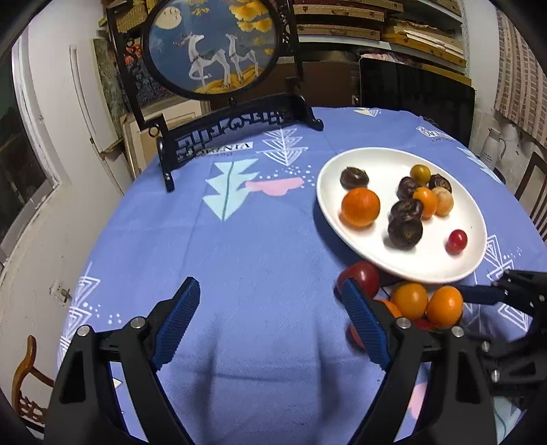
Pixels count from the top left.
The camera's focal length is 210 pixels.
Which is farther from the spot the photo was taken from, point (127, 76) or point (379, 265)? -> point (127, 76)
Which is farther from the spot the photo was taken from, point (226, 296) or point (103, 153)? -> point (103, 153)
Which is farther from the spot the photo was taken from, point (114, 90) or point (277, 110)? -> point (114, 90)
From where this photo was taken, how far away is point (333, 119)? [mm] No need to be exact. -> 519
Can you estimate how far point (127, 76) is from point (114, 90)? [mm] No need to be exact. -> 1211
